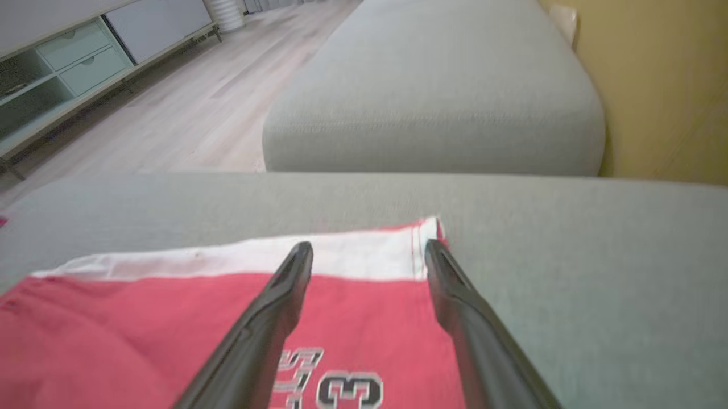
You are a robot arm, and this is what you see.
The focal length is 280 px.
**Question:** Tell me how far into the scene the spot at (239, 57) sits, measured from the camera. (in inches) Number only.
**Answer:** 83.1

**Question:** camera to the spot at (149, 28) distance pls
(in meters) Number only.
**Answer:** 1.934

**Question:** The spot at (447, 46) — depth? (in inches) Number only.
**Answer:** 19.7

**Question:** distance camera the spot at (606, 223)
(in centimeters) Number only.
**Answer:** 20.0

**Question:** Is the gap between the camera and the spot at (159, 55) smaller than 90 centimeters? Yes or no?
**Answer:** No.

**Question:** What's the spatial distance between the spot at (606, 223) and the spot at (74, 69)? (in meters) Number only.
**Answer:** 2.525

